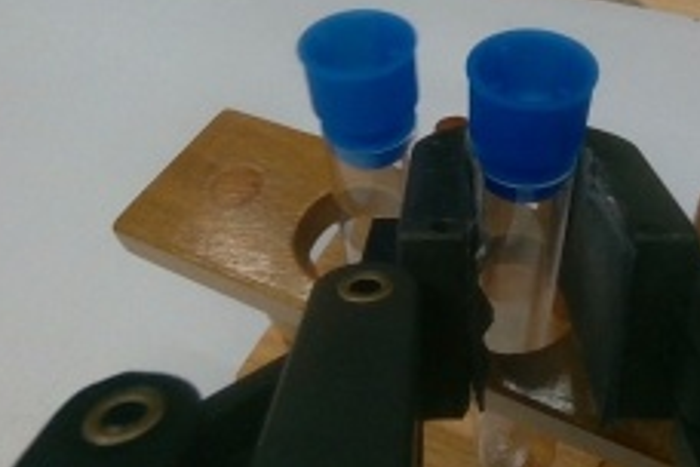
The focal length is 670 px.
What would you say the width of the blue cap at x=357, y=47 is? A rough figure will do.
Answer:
14 mm
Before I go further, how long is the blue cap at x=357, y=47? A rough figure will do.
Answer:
22 mm
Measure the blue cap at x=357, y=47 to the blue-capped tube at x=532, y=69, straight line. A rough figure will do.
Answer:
26 mm
